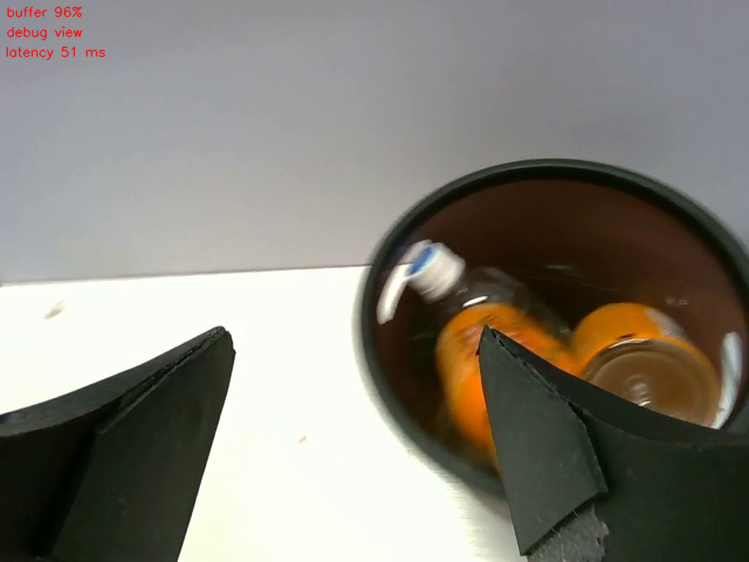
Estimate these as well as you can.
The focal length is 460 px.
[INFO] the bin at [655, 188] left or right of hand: right
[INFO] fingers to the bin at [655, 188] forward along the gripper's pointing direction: 11.9 cm
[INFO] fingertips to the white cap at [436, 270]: 14.7 cm
